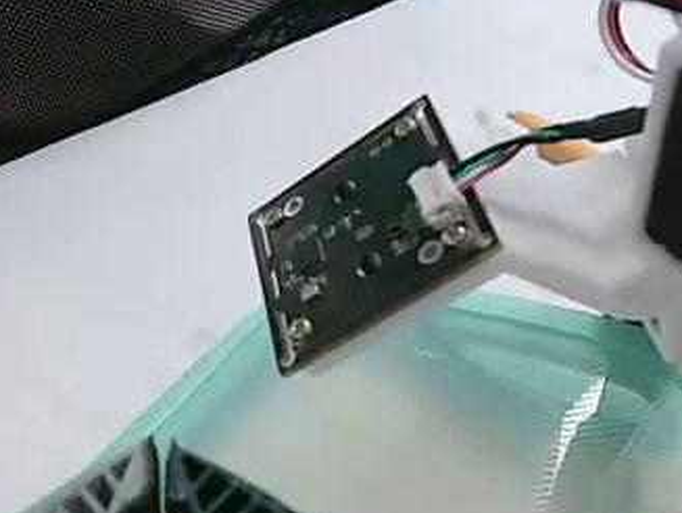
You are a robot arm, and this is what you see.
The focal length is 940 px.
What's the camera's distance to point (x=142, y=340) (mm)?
335 mm
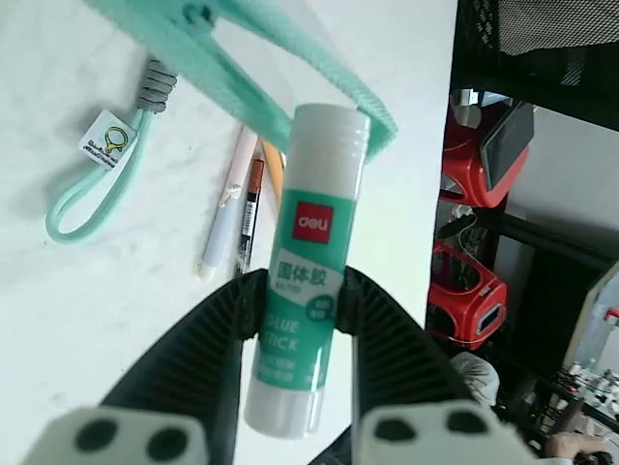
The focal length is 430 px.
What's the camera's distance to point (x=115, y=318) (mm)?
348 mm
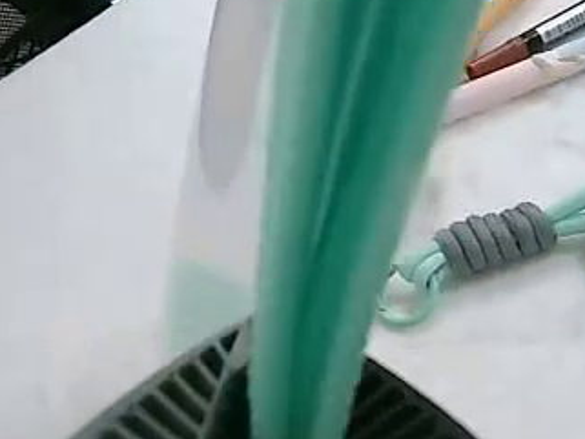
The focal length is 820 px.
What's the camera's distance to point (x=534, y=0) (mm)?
384 mm
